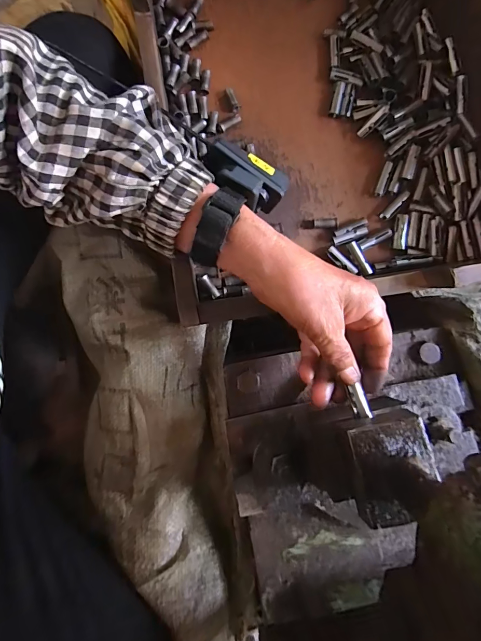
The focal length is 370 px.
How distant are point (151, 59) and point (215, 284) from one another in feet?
0.745

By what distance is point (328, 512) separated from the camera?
0.348 metres

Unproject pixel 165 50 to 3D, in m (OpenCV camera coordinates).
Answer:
(-0.080, -0.286, 0.341)

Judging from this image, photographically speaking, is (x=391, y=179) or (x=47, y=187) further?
(x=391, y=179)

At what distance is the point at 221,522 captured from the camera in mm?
394

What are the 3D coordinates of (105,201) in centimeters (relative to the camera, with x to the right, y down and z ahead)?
(-9.5, -8.4, 24.6)

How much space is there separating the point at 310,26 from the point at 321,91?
0.251ft

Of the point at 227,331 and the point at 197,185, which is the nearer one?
the point at 197,185

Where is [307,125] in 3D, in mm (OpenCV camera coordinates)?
(73, -214, 374)

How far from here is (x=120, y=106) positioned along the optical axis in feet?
0.776

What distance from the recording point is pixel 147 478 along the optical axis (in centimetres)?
37.4

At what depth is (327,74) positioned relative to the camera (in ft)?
1.195

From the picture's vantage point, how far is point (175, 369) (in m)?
0.370

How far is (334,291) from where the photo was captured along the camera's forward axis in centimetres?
26.2

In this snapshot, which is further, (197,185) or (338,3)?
(338,3)

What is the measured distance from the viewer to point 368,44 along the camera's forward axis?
34.8cm

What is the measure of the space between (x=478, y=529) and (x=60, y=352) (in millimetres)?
701

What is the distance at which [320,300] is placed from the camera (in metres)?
0.260

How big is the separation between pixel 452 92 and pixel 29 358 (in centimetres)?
64.7

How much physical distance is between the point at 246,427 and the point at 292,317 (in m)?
0.118

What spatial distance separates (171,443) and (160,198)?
23.5 centimetres
